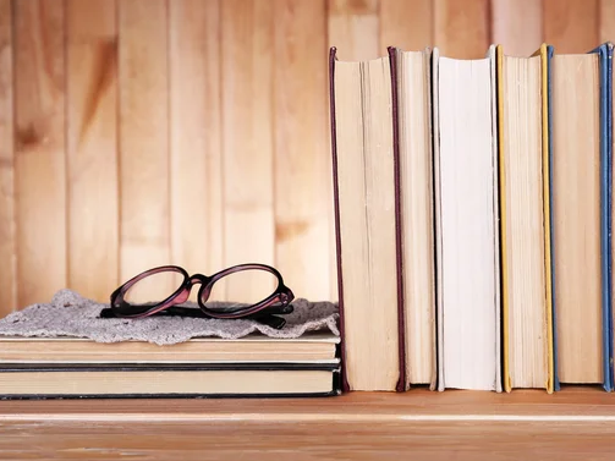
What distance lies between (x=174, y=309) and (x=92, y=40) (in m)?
0.67

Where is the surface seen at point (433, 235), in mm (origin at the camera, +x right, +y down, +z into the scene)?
(99, 4, 580)

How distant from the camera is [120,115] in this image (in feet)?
3.85

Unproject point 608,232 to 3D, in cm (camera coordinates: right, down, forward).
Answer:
(23, 0, 57)

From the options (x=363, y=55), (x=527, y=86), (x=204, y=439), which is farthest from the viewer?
(x=363, y=55)

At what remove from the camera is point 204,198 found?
1174 millimetres

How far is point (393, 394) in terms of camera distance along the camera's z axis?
58 centimetres

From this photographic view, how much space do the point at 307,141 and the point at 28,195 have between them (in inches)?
17.7

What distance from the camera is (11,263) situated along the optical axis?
1.18 metres

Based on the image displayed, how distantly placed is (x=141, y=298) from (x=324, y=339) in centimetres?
68

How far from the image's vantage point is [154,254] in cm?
118

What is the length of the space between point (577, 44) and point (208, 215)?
634 mm

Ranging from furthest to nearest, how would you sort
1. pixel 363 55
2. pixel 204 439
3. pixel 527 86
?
pixel 363 55
pixel 527 86
pixel 204 439

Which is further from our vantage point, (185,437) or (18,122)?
(18,122)

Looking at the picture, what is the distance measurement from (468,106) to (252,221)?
2.11 ft

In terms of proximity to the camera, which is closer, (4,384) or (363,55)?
(4,384)

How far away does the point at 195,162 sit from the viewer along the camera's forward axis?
1169mm

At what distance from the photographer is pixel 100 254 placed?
118 centimetres

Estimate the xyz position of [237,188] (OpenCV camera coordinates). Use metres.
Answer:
(-0.11, -0.07, 1.17)

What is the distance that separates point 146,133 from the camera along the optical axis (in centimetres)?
117

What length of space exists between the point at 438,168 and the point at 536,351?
0.16 metres

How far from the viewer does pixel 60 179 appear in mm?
1176

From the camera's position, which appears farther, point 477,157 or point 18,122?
point 18,122
